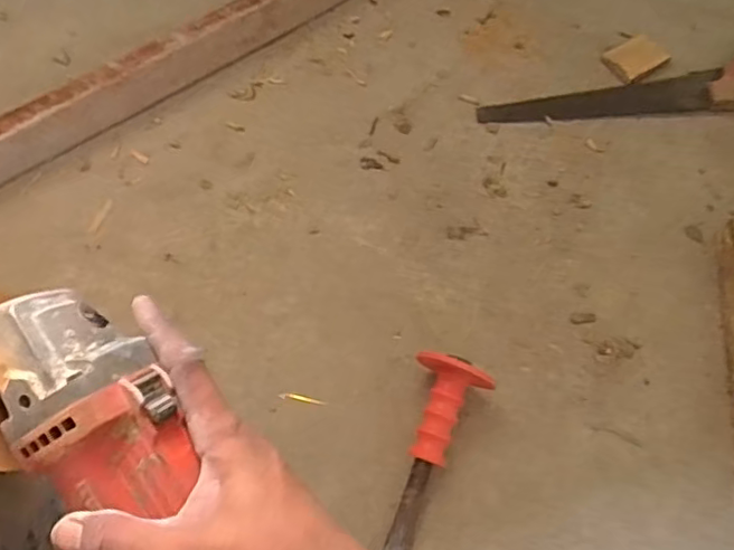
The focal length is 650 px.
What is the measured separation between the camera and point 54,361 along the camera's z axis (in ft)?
0.967

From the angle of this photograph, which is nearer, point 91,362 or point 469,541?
point 91,362

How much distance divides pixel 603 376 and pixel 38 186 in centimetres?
62.9

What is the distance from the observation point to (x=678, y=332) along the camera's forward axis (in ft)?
2.213

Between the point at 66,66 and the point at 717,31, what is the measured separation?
0.823m

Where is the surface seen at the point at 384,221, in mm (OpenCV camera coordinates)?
(19, -58, 715)

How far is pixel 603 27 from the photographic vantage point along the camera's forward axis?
2.791 feet

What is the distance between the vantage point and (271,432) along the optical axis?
61.7cm

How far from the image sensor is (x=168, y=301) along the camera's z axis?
0.661m

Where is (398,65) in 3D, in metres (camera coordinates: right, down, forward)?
(0.040, -0.262, 0.816)

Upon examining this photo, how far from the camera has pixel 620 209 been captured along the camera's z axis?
73.9 cm

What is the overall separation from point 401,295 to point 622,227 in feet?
0.873

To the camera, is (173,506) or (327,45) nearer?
(173,506)

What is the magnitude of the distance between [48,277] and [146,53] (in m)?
0.265

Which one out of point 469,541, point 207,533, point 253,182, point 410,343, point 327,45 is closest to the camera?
point 207,533

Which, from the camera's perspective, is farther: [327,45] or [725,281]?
[327,45]

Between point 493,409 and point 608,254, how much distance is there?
0.752 feet

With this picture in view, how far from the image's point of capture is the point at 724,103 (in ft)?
2.592

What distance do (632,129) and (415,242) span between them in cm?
31.0

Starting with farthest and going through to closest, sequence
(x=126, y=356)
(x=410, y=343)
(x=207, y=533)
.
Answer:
(x=410, y=343) → (x=126, y=356) → (x=207, y=533)

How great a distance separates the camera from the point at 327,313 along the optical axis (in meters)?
0.668

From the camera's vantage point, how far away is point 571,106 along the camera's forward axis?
80.2 cm

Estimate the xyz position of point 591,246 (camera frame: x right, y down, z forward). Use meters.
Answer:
(0.249, -0.032, 0.726)
